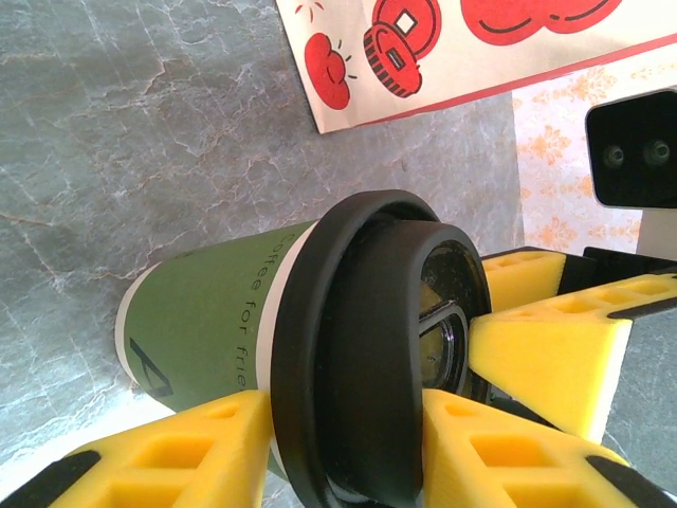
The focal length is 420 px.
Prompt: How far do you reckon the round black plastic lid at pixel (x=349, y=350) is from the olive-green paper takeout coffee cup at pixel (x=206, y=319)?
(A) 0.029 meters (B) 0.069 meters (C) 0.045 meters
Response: C

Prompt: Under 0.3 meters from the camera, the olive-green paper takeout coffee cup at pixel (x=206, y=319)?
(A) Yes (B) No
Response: A

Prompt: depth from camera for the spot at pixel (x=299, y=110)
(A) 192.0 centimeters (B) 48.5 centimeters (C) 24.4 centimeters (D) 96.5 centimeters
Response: C

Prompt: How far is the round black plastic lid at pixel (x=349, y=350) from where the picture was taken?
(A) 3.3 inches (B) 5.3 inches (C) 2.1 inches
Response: A

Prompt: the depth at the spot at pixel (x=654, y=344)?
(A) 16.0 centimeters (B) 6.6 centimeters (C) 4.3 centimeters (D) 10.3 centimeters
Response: D

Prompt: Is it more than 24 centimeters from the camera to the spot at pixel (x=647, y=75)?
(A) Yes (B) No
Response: A

